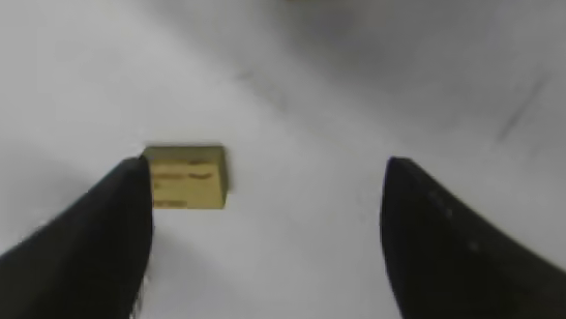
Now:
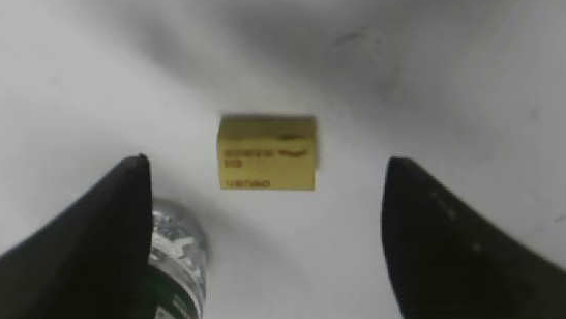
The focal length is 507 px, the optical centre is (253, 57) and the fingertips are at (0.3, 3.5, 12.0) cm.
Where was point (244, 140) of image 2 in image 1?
[160, 165]
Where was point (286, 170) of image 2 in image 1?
[199, 191]
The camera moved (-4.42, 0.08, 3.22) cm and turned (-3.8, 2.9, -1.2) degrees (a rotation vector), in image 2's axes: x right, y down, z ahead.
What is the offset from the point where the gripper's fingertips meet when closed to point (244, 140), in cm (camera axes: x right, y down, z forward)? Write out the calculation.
In image 1: (160, 165)
Lens distortion: small
With the camera's turn undone = (160, 165) rotated by (3.8, -2.9, 1.2) degrees = (133, 129)
Disparity in x = 133 − 244 = -111 px
Pixels from centre = 133 − 253 = -120 px
Depth = (focal length × move right − pixels from centre × move ahead) / disparity = (507 × (-4.42) − (-120) × 3.22) / (-111) = (-2240.94 − (-386.4)) / (-111) = -1854.54 / (-111) = 16.7 cm
Right of the camera = (x − centre x) × depth / focal length = (244 − 253) × 16.7 / 507 = -0.3 cm
Down from the camera = (y − centre y) × depth / focal length = (140 − 57) × 16.7 / 507 = 2.7 cm
From the fingertips = (right, down, depth) − fingertips = (-0.3, 2.7, 16.7) − (0.3, 3.5, 12.0) = (-0.6, -0.8, 4.7) cm
Between the fingers? no
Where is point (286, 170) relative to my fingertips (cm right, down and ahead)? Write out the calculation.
In image 1: (199, 191)
Lens distortion: small
With the camera's turn undone = (199, 191) rotated by (3.8, -2.9, 1.2) degrees = (171, 155)
Disparity in x = 171 − 286 = -115 px
Pixels from centre = 171 − 253 = -82 px
Depth = (focal length × move right − pixels from centre × move ahead) / disparity = (507 × (-4.42) − (-82) × 3.22) / (-115) = (-2240.94 − (-264.04)) / (-115) = -1976.9 / (-115) = 17.2 cm
Right of the camera = (x − centre x) × depth / focal length = (286 − 253) × 17.2 / 507 = 1.1 cm
Down from the camera = (y − centre y) × depth / focal length = (170 − 57) × 17.2 / 507 = 3.8 cm
From the fingertips = (right, down, depth) − fingertips = (1.1, 3.8, 17.2) − (0.3, 3.5, 12.0) = (0.8, 0.3, 5.2) cm
Between the fingers? no
